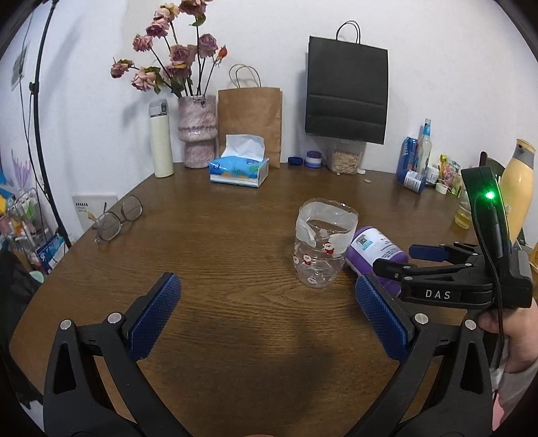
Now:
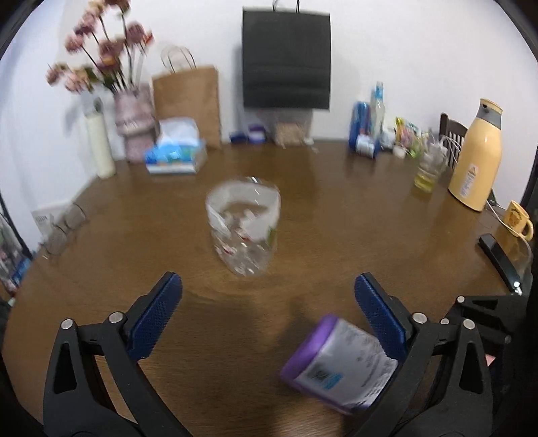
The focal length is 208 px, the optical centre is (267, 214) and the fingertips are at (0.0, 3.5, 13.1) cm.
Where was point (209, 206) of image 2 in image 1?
[300, 219]
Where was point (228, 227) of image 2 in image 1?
[315, 240]
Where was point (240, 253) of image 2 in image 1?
[318, 265]
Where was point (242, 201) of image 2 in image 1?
[321, 219]
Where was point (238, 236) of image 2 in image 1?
[323, 249]
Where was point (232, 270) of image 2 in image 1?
[303, 280]
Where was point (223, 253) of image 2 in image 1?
[300, 263]
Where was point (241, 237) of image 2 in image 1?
[326, 250]
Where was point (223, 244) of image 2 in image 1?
[304, 255]
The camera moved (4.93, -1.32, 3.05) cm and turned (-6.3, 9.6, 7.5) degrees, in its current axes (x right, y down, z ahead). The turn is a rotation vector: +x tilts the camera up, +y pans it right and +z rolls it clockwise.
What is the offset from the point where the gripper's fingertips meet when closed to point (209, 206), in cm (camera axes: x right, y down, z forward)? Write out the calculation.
Same point in image 1: (300, 219)
Lens distortion: small
Corrected for the turn = (300, 219) rotated by (6.3, -9.6, -7.5) degrees = (264, 194)
Parallax in x = 264 - 209 = 55 px
Pixels from centre = 264 - 267 = -3 px
Depth = (focal length · move right - pixels from centre · move ahead) / parallax = (208 · 4.93 - (-3) · 3.05) / 55 = (1025.44 - (-9.15)) / 55 = 1034.59 / 55 = 18.8 cm
Right of the camera = (x - centre x) · depth / focal length = (209 - 267) · 18.8 / 208 = -5.2 cm
Down from the camera = (y - centre y) · depth / focal length = (206 - 214) · 18.8 / 208 = -0.7 cm
From the fingertips = (right, down, depth) - fingertips = (-5.2, -0.7, 18.8) - (0.0, 3.5, 13.1) = (-5.2, -4.2, 5.7) cm
Would the fingertips close on that exact spot? no
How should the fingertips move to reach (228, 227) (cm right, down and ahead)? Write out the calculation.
Same point in image 1: (315, 240)
Lens distortion: small
Corrected for the turn = (315, 240) rotated by (6.3, -9.6, -7.5) degrees = (281, 213)
Parallax in x = 281 - 228 = 53 px
Pixels from centre = 281 - 267 = 14 px
Depth = (focal length · move right - pixels from centre · move ahead) / parallax = (208 · 4.93 - 14 · 3.05) / 53 = (1025.44 - 42.7) / 53 = 982.74 / 53 = 18.5 cm
Right of the camera = (x - centre x) · depth / focal length = (228 - 267) · 18.5 / 208 = -3.5 cm
Down from the camera = (y - centre y) · depth / focal length = (227 - 214) · 18.5 / 208 = 1.2 cm
From the fingertips = (right, down, depth) - fingertips = (-3.5, 1.2, 18.5) - (0.0, 3.5, 13.1) = (-3.5, -2.3, 5.4) cm
Would the fingertips close on that exact spot? no
